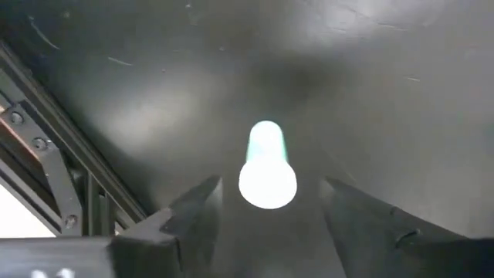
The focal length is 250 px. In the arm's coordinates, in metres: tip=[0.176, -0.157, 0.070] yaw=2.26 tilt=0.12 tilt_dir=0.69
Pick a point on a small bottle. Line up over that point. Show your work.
Small bottle: pixel (268, 179)
Going straight down, the gripper lands at: (271, 174)
Offset right in the image ~ -0.001 m
Offset up in the image ~ -0.003 m
Image right, in the arm's axes = (cos(yaw), sin(yaw)) = (cos(2.26), sin(2.26)) = (-0.636, 0.772)
Image up, in the arm's axes = (-sin(yaw), cos(yaw)) = (-0.772, -0.636)
Move = offset right * image right + offset up * image up = -0.001 * (-0.636, 0.772) + (-0.003) * (-0.772, -0.636) = (0.003, 0.001) m
Goal = tip + move = (0.176, -0.157) + (0.003, 0.001) = (0.179, -0.156) m
Length of the move = sqrt(0.003**2 + 0.001**2) = 0.003 m
Lined up already (within 0.02 m)? 0.003 < 0.02, so yes
